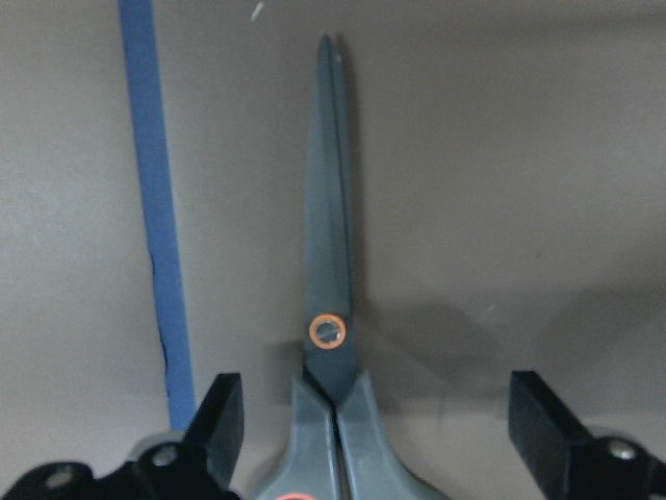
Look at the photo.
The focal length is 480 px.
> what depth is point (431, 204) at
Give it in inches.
5.5 in
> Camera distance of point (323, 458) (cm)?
14.8 cm
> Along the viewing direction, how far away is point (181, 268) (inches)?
6.0 in
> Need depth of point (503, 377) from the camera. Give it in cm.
14.7 cm
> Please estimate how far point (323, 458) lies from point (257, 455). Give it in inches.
1.0 in
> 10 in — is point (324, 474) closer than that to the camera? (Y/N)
Y
